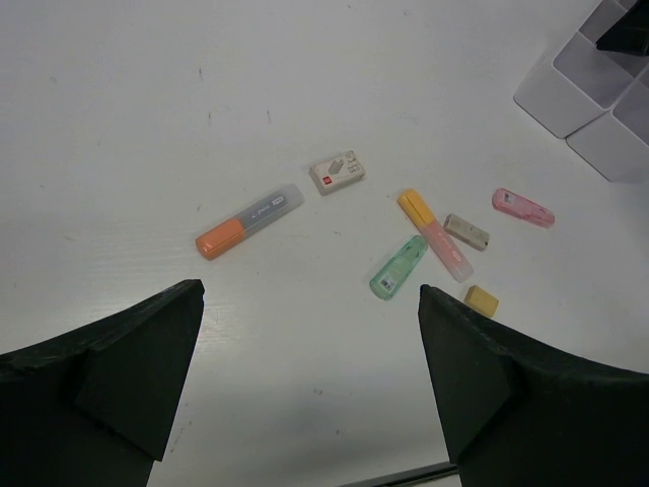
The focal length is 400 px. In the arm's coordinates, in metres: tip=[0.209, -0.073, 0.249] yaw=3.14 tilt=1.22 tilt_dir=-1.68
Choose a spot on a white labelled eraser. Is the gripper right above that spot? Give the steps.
White labelled eraser: at (337, 170)
Where the gripper would land: (250, 343)
Offset right in the picture ≈ 0.079 m
Offset up in the picture ≈ 0.181 m
Picture right, in the arm's axes = (cos(yaw), sin(yaw)) = (cos(3.14), sin(3.14)) = (-1.000, 0.002)
Picture up, in the arm's axes = (-sin(yaw), cos(yaw)) = (-0.002, -1.000)
Move = offset right · picture right + offset up · picture up = 0.079 · (-1.000, 0.002) + 0.181 · (-0.002, -1.000) = (-0.079, -0.181) m
Target = tip + move = (0.209, -0.073) + (-0.079, -0.181) = (0.130, -0.254) m
Distance to move = √((-0.079)² + (-0.181)²) = 0.197 m
Lined up (within 0.02 m)? 0.197 ≥ 0.02, so no
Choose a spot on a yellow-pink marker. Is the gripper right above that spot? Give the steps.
Yellow-pink marker: at (435, 233)
Where the gripper would land: (250, 343)
Offset right in the picture ≈ 0.193 m
Offset up in the picture ≈ 0.122 m
Picture right, in the arm's axes = (cos(yaw), sin(yaw)) = (cos(3.14), sin(3.14)) = (-1.000, 0.002)
Picture up, in the arm's axes = (-sin(yaw), cos(yaw)) = (-0.002, -1.000)
Move = offset right · picture right + offset up · picture up = 0.193 · (-1.000, 0.002) + 0.122 · (-0.002, -1.000) = (-0.193, -0.122) m
Target = tip + move = (0.209, -0.073) + (-0.193, -0.122) = (0.016, -0.195) m
Distance to move = √((-0.193)² + (-0.122)²) = 0.228 m
Lined up (within 0.02 m)? 0.228 ≥ 0.02, so no
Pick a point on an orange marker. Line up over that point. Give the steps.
Orange marker: at (250, 219)
Where the gripper would land: (250, 343)
Offset right in the picture ≈ -0.008 m
Offset up in the picture ≈ 0.117 m
Picture right, in the arm's axes = (cos(yaw), sin(yaw)) = (cos(3.14), sin(3.14)) = (-1.000, 0.002)
Picture up, in the arm's axes = (-sin(yaw), cos(yaw)) = (-0.002, -1.000)
Move = offset right · picture right + offset up · picture up = -0.008 · (-1.000, 0.002) + 0.117 · (-0.002, -1.000) = (0.008, -0.117) m
Target = tip + move = (0.209, -0.073) + (0.008, -0.117) = (0.217, -0.190) m
Distance to move = √(0.008² + (-0.117)²) = 0.117 m
Already lined up (within 0.02 m)? 0.117 ≥ 0.02, so no
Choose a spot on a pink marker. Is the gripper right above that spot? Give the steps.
Pink marker: at (524, 208)
Where the gripper would land: (250, 343)
Offset right in the picture ≈ 0.319 m
Offset up in the picture ≈ 0.168 m
Picture right, in the arm's axes = (cos(yaw), sin(yaw)) = (cos(3.14), sin(3.14)) = (-1.000, 0.002)
Picture up, in the arm's axes = (-sin(yaw), cos(yaw)) = (-0.002, -1.000)
Move = offset right · picture right + offset up · picture up = 0.319 · (-1.000, 0.002) + 0.168 · (-0.002, -1.000) = (-0.319, -0.167) m
Target = tip + move = (0.209, -0.073) + (-0.319, -0.167) = (-0.110, -0.240) m
Distance to move = √((-0.319)² + (-0.167)²) = 0.360 m
Lined up (within 0.02 m)? 0.360 ≥ 0.02, so no
